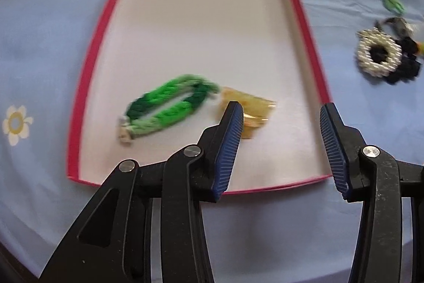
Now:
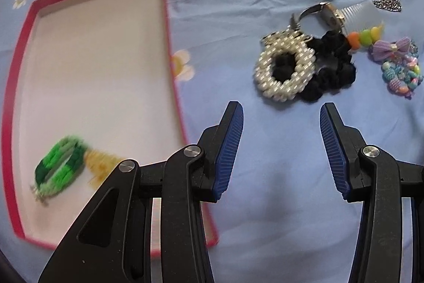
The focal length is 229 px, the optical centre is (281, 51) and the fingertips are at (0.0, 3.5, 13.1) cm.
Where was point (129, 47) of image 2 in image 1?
[253, 13]
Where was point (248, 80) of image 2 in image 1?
[351, 59]
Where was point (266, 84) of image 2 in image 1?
[367, 63]
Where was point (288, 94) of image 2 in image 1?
[385, 72]
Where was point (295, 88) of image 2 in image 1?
[391, 68]
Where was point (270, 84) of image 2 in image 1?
[370, 63]
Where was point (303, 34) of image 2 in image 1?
[387, 35]
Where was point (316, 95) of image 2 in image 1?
[396, 79]
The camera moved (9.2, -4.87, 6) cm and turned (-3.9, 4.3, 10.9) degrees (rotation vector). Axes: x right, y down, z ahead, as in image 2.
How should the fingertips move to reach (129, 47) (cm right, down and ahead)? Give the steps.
In image 1: (253, 13)
Lens distortion: too large to triangulate
Depth ≈ 19.4 cm
Right of the camera ≈ -15.3 cm
Down from the camera ≈ -0.4 cm
Offset = (right, down, depth) − fingertips = (-15.3, -0.4, 19.4) − (0.0, 3.5, 13.1) = (-15.3, -3.9, 6.3) cm
Would closing now pinch that exact spot? no
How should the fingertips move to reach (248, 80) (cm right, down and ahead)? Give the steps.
In image 1: (351, 59)
Lens distortion: small
Without the rotation = (351, 59) rotated by (3.9, -4.3, -10.9) degrees = (332, 32)
Shift in x = 332 − 248 = 84 px
Pixels from centre = 332 − 281 = 51 px
Depth = (focal length × move right − pixels from centre × move ahead) / shift = (229 × 9.2 − 51 × 6) / 84 = (2106.8 − 306) / 84 = 1800.8 / 84 = 21.4 cm
Right of the camera = (x − centre x) × depth / focal length = (248 − 281) × 21.4 / 229 = -3.1 cm
Down from the camera = (y − centre y) × depth / focal length = (80 − 51) × 21.4 / 229 = 2.7 cm
Offset = (right, down, depth) − fingertips = (-3.1, 2.7, 21.4) − (0.0, 3.5, 13.1) = (-3.1, -0.8, 8.3) cm
Would closing now pinch that exact spot? no
